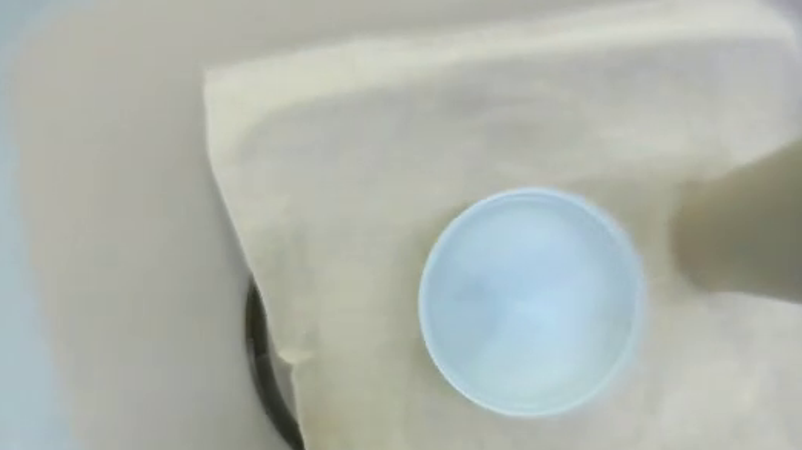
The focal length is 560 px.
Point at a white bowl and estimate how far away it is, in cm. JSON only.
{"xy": [533, 292], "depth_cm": 30.3}
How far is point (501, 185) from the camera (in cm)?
31.0
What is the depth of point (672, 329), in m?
0.324
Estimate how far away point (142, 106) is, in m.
0.314
